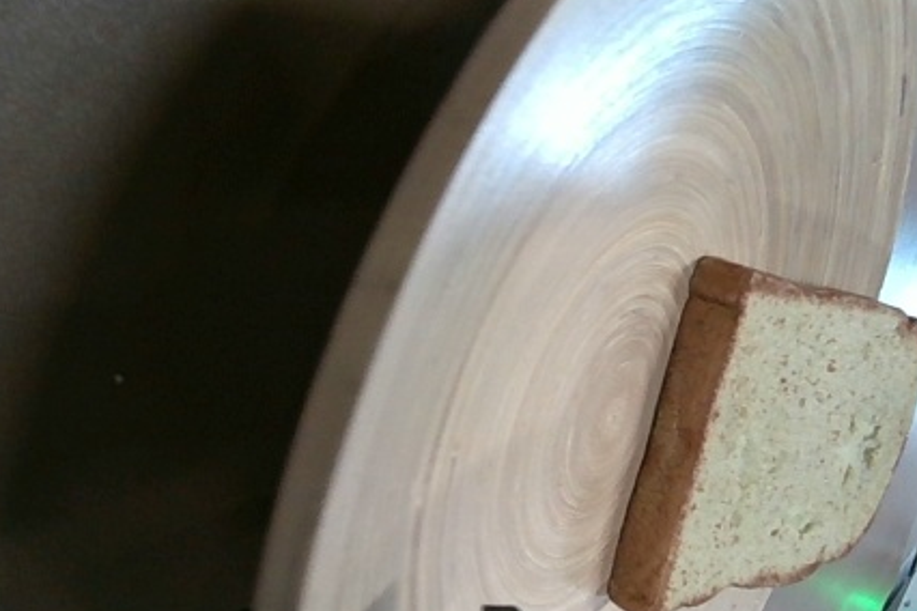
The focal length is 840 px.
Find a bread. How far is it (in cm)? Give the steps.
Location: (795, 381)
Edges: (736, 584), (818, 289)
Size in the image = √((818 − 736)² + (584 − 289)²) = 306 px
Real size ≈ 10.3 cm
Depth = focal length × real size / size in the image = 840 × 10.3 / 306 = 28.3 cm
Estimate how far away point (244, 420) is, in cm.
15.2
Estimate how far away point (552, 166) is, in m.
0.16
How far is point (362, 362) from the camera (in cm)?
9.6
